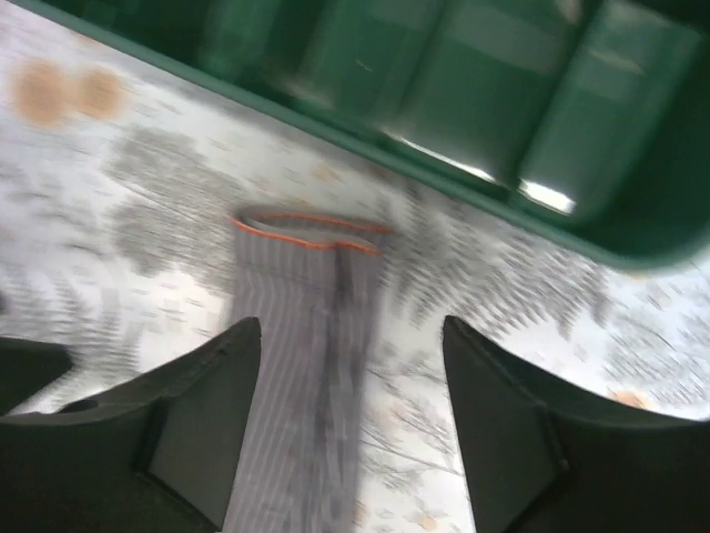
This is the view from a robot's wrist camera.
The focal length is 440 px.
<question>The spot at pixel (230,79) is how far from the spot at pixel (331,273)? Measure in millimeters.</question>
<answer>Around 123 mm, point to point.</answer>
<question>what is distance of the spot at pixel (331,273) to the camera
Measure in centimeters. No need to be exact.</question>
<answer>I'd estimate 24 cm.</answer>
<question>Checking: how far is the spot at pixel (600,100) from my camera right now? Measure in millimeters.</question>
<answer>Maybe 210 mm.</answer>
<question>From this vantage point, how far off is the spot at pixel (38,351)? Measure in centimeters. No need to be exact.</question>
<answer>Maybe 18 cm.</answer>
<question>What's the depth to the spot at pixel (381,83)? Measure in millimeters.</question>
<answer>Somewhere near 229 mm.</answer>
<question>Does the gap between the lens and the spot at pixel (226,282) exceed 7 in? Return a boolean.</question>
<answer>True</answer>
